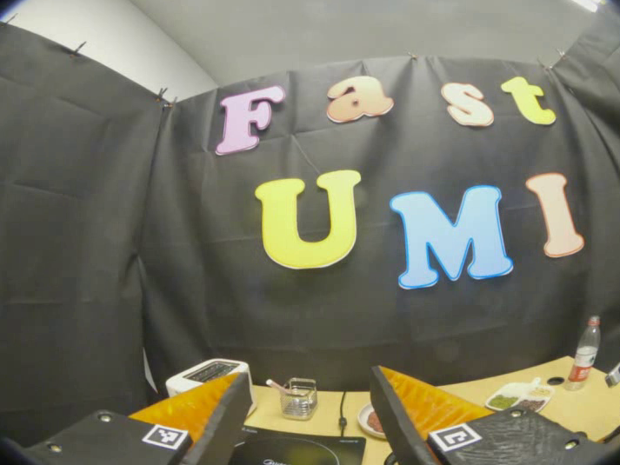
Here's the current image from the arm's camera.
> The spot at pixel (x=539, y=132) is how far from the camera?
~28.8 in
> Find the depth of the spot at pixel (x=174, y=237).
~36.8 in
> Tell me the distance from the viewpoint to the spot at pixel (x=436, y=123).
~33.1 in
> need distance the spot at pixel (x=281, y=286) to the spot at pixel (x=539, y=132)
~45.8 in
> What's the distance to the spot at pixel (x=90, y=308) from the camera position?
~25.9 in
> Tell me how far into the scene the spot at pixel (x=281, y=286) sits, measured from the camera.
~32.8 in
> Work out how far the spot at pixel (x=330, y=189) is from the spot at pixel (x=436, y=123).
~18.7 in
